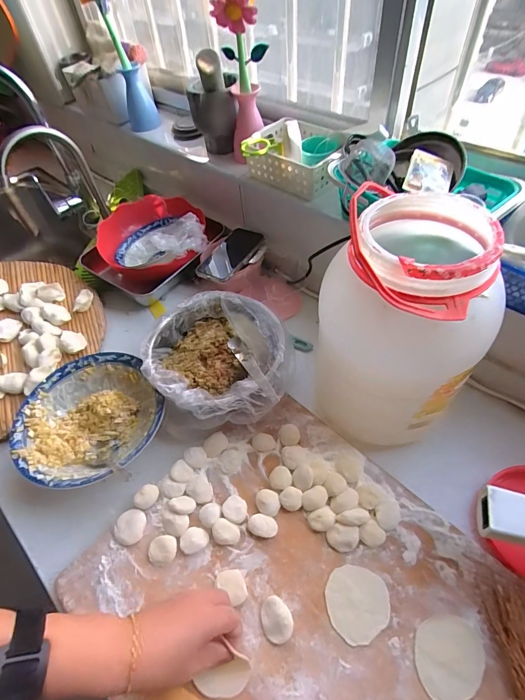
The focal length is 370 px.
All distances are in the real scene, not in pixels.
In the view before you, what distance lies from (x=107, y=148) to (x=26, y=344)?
66.3 centimetres

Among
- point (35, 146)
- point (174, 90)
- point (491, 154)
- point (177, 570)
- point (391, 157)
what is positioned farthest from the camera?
point (35, 146)

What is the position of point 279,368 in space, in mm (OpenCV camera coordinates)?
(24, 26, 517)

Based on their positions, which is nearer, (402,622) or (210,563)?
(402,622)

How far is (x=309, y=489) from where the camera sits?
460mm

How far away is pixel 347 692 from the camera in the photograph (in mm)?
351

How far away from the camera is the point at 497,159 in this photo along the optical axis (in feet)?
1.756

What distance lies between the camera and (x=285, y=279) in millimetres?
732

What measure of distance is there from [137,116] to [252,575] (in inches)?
38.63

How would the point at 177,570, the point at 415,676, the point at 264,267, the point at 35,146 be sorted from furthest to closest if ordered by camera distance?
the point at 35,146 → the point at 264,267 → the point at 177,570 → the point at 415,676

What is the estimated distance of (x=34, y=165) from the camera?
1.129 metres

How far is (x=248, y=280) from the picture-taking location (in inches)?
27.41

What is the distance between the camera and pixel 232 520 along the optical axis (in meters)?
0.443

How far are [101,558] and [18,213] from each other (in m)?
1.123

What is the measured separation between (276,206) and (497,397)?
0.475 meters

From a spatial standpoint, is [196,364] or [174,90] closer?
[196,364]

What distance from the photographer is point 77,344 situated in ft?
2.049

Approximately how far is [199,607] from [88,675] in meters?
0.095

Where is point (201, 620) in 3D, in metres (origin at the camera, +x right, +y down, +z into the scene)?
(-0.054, 0.241, 0.331)

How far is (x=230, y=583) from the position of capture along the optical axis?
405 mm

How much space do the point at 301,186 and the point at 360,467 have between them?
44.3 centimetres

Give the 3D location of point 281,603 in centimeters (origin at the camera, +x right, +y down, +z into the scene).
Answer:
(2.0, 26.6, 38.9)

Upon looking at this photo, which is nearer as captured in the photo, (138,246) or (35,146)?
(138,246)
